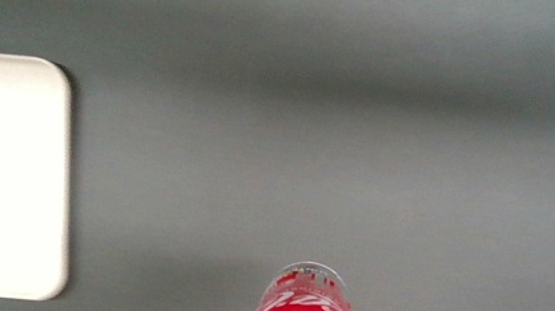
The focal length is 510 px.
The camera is 56.4 cm above the table.
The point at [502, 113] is 0.0 cm above the table.
